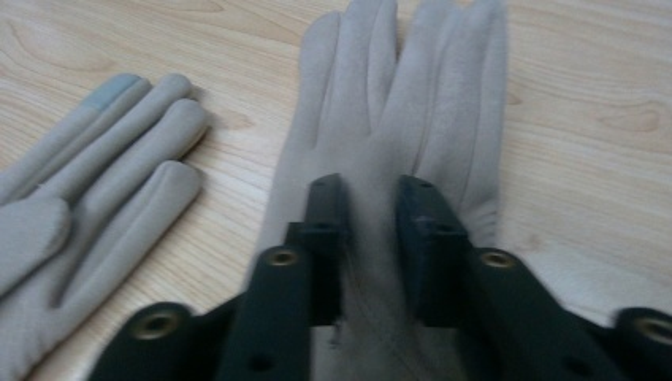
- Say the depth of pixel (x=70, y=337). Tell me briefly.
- I'd estimate 0.109 meters.
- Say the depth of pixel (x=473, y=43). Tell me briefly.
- I'd estimate 0.127 meters.
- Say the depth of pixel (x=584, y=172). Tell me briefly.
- I'd estimate 0.122 meters.
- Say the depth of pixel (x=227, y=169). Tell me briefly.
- I'd estimate 0.137 meters.
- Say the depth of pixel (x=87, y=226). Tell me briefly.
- I'd estimate 0.109 meters.
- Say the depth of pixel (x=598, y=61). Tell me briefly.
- I'd estimate 0.149 meters.
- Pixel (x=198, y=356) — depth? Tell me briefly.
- Somewhere near 0.060 meters.
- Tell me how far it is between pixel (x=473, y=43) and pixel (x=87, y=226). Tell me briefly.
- It comes to 0.147 meters.
